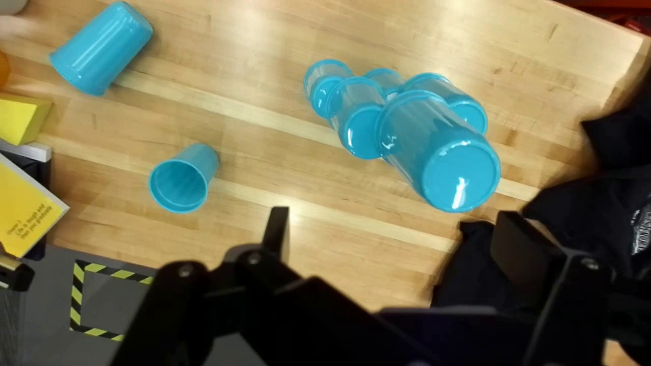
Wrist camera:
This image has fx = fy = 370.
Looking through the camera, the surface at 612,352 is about 75.6 centimeters away.
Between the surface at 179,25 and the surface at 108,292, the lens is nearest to the surface at 179,25.
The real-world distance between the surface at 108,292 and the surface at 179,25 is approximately 183.8 centimeters.
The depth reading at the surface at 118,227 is 63.2 centimeters.
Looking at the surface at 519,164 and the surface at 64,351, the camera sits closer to the surface at 519,164.
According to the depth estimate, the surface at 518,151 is 59.6 centimeters from the camera.
